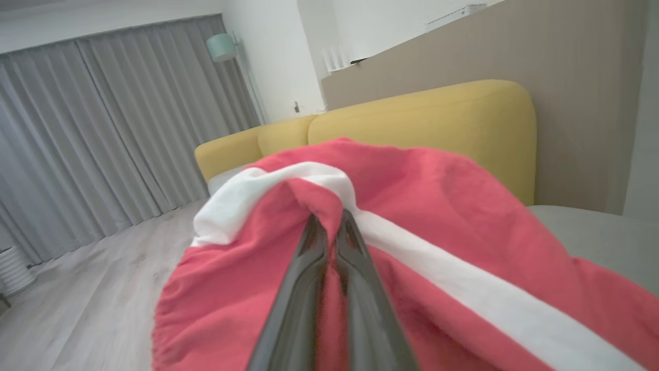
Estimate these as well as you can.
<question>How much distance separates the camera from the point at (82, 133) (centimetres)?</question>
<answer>approximately 252.2 cm</answer>
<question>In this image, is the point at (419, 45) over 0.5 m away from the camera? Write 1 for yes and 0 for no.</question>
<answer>1</answer>
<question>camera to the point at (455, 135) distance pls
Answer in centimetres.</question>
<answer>approximately 70.2 cm</answer>
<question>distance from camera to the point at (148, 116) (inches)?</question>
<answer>approximately 110.0 in</answer>
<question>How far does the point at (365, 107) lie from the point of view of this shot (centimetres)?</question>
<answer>approximately 110.5 cm</answer>
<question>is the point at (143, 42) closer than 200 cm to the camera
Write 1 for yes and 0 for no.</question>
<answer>0</answer>
